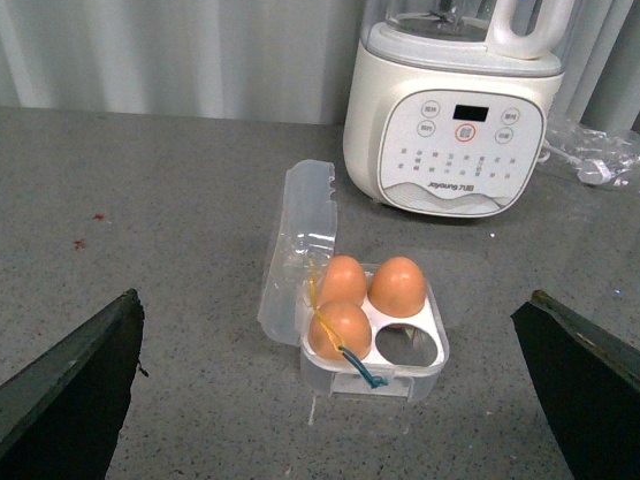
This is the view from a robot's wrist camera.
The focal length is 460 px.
will need to grip the egg at (397, 292), how wide is it
Roughly 0.040 m

